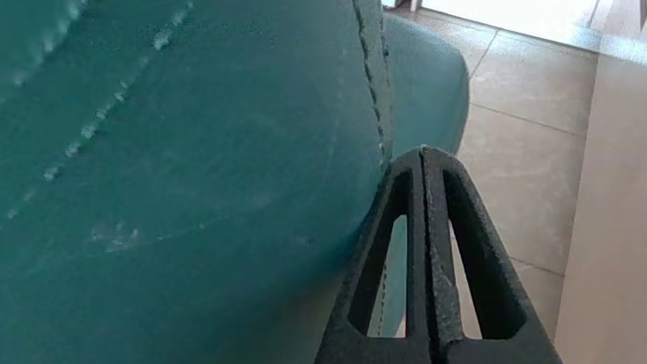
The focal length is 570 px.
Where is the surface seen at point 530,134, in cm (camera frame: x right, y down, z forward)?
(55.4, -12.5, 147.2)

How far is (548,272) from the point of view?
1.065m

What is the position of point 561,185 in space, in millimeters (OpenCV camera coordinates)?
(564, 9, 1298)

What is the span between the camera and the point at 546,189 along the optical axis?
1280 millimetres

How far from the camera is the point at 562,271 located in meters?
1.065

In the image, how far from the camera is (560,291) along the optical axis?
3.319ft

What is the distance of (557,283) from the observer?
1.035 metres

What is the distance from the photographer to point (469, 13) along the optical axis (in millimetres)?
2013

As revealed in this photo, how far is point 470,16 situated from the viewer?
2018mm

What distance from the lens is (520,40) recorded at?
198.8 centimetres

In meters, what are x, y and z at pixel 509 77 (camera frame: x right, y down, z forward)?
(0.589, -0.326, 1.740)

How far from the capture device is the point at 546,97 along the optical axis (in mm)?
1653
